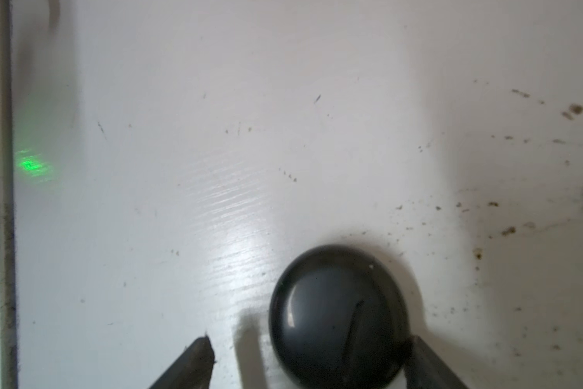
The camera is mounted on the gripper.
Question: With respect to the gripper, is the charging case located at (336, 320) located on the left or on the right?
Answer: My answer: right.

Question: in the cam frame, jaws up or down toward the charging case located at (336, 320)
Answer: Up, in the image.

Question: Work out how far the charging case located at (336, 320) is from the camera's viewpoint. (Unit: millimeters)
Answer: Somewhere near 88 millimetres.

